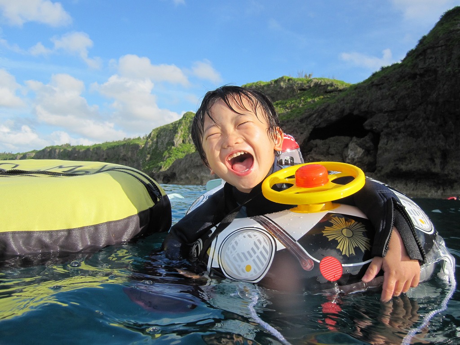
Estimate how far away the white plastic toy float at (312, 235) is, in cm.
47.0
